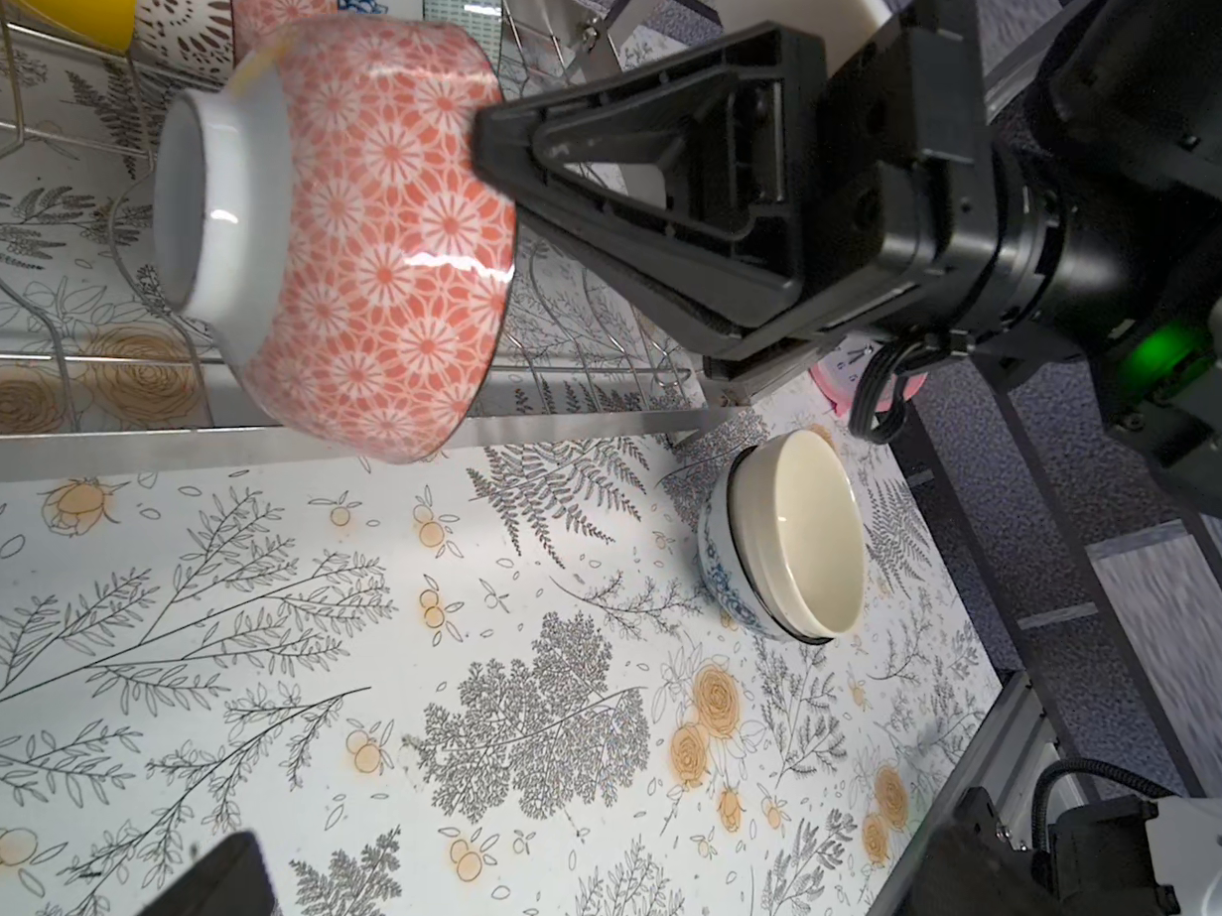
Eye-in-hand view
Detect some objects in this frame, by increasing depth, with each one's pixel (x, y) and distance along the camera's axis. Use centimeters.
- pink patterned bowl: [325, 211]; 14.2 cm
- blue floral bowl: [724, 572]; 37.7 cm
- white bowl: [796, 523]; 42.3 cm

